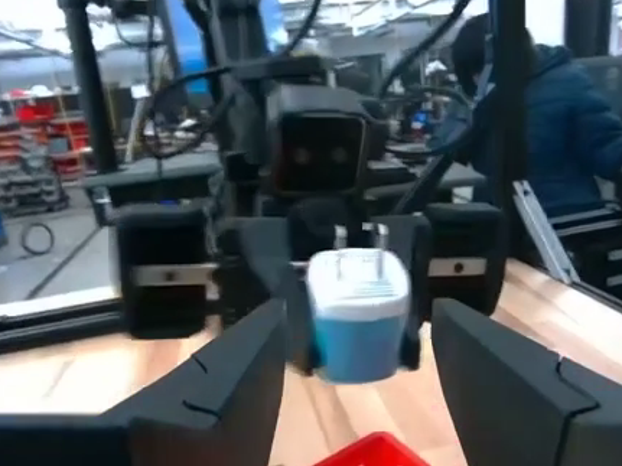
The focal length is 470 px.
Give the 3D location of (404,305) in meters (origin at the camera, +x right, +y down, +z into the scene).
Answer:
(0.027, 0.021, 0.134)

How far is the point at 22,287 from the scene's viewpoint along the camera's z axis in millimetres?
3282

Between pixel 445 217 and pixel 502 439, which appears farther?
pixel 445 217

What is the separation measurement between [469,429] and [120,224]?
0.165 m

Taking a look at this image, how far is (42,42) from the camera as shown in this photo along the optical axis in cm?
448.3

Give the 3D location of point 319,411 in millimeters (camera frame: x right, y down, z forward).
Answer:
(7, 145, 379)

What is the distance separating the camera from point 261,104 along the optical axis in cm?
27.4

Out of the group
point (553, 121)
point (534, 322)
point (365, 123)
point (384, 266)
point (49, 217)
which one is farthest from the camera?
point (49, 217)

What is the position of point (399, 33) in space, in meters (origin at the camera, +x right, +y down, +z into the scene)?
(0.766, -1.733, 4.040)

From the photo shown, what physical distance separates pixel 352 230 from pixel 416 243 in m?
0.034

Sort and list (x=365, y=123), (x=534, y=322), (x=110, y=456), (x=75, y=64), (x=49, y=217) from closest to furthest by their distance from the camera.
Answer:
(x=110, y=456) < (x=365, y=123) < (x=534, y=322) < (x=75, y=64) < (x=49, y=217)

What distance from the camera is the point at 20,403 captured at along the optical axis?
1.453ft

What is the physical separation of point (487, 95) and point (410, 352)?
1.722ft

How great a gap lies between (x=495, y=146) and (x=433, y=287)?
445mm

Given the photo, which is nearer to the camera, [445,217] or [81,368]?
[445,217]

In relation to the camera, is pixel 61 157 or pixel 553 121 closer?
pixel 553 121

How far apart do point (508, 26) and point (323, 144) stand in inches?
18.26

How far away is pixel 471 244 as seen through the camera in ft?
0.749

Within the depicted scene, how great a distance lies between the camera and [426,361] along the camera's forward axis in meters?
0.428

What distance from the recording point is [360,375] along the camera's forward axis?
136 millimetres

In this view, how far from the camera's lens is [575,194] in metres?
1.250

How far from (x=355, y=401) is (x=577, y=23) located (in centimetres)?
408.5

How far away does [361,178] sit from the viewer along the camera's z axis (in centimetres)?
23.4
